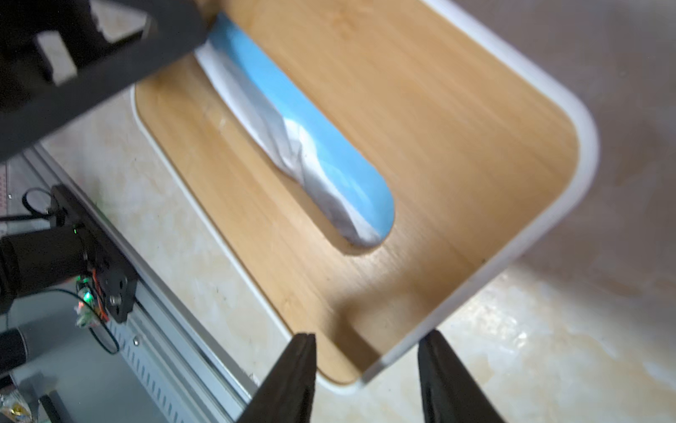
the spot at pixel (307, 95) vs the spot at pixel (207, 174), which is further away
=> the spot at pixel (207, 174)
Depth comparison between the tissue paper at pixel (306, 129) and the spot at pixel (442, 15): which is farther?
=> the tissue paper at pixel (306, 129)
Say which is more distant from the camera: the spot at pixel (170, 273) or the spot at pixel (90, 395).
=> the spot at pixel (90, 395)
